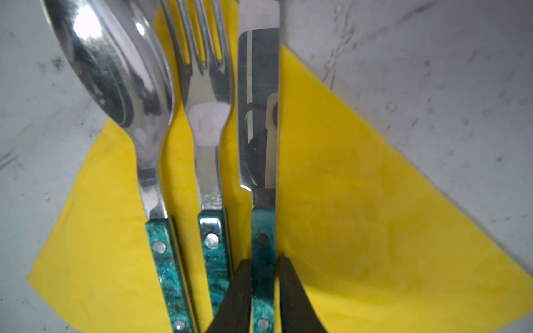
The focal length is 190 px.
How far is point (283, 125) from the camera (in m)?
0.081
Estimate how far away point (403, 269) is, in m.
0.087
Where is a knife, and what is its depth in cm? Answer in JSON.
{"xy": [258, 56], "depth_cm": 7.5}
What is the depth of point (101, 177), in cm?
10.0
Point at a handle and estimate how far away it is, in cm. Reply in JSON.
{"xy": [161, 232], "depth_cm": 9.0}
